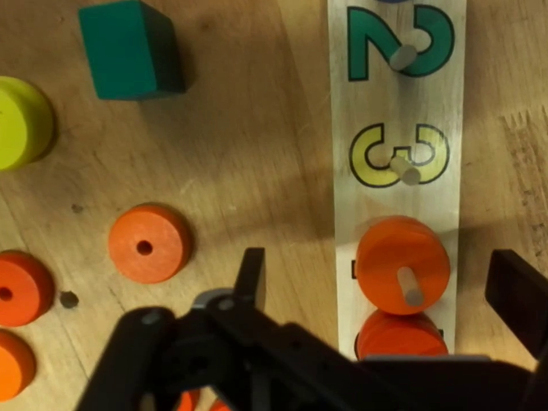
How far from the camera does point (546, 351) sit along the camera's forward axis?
86 millimetres

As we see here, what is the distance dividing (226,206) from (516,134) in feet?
0.44

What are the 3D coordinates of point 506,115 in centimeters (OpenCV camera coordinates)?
(10.1, -3.9, 17.6)

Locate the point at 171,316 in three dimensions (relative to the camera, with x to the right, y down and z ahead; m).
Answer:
(-0.027, 0.029, 0.112)

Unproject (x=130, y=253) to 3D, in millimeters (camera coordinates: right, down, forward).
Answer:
(-67, 23, 200)

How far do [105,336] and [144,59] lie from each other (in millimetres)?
145

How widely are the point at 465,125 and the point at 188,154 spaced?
0.12 metres

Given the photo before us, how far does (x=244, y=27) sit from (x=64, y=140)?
9.9 centimetres

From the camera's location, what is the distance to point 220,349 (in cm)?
11.3

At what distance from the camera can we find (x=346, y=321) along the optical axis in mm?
194

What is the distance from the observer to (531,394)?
0.07 meters

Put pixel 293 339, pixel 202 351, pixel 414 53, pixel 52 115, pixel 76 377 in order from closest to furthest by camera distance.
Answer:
1. pixel 293 339
2. pixel 202 351
3. pixel 414 53
4. pixel 52 115
5. pixel 76 377

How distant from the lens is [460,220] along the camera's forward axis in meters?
0.19

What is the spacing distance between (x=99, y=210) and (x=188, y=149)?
0.05 metres

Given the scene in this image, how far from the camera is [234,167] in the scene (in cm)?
19.5

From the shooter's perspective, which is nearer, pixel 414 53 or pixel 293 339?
pixel 293 339

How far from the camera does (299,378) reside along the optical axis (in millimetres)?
81

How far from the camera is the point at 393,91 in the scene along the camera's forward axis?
0.17 metres

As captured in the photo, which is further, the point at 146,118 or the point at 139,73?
the point at 146,118

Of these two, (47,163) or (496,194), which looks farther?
(47,163)

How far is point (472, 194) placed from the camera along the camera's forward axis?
0.606ft

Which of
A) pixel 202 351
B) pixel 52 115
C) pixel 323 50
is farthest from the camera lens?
pixel 52 115

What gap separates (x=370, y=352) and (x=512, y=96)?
125 mm
